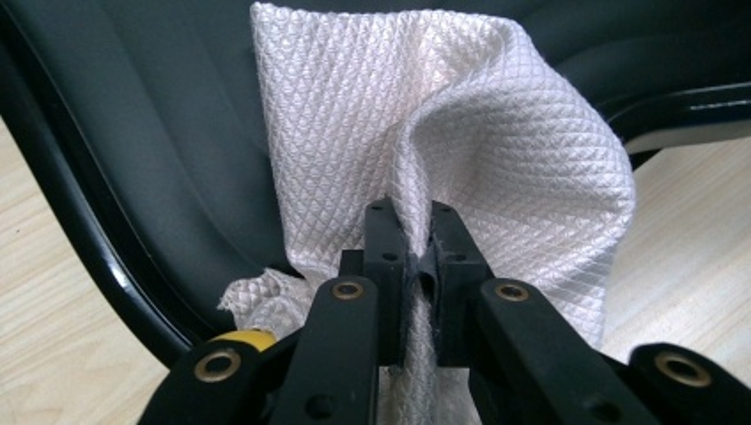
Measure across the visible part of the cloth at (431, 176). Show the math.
Physical span ~ 11.1 cm
Edges: (273, 170), (632, 185)
Span in the image = sqrt((632 - 273)**2 + (185 - 170)**2) = 359 px
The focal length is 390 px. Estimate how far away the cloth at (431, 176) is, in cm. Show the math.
Distance from the camera = focal length * physical span / span in the image = 390 * 11.1 / 359 = 12.1 cm
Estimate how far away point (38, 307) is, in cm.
22.5
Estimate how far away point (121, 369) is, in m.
0.21
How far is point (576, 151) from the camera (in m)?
0.10
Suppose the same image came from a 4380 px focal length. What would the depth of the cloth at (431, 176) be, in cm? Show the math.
Distance from the camera = focal length * physical span / span in the image = 4380 * 11.1 / 359 = 135.4 cm
